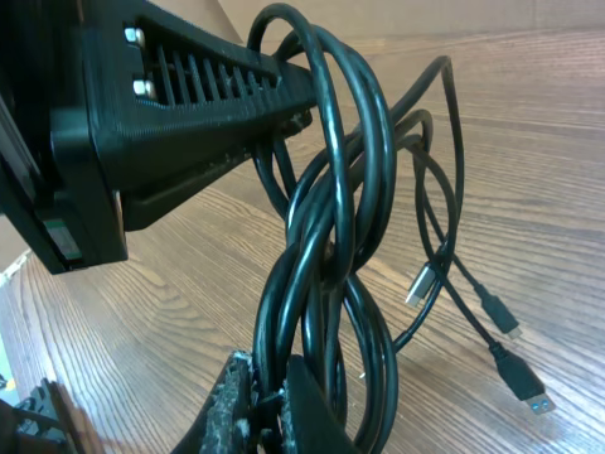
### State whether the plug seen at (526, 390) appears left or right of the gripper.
Right

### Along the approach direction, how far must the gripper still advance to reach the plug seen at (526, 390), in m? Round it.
About 0.14 meters

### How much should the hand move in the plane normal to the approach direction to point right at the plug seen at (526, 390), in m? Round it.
0.18 meters right, 0.16 meters down

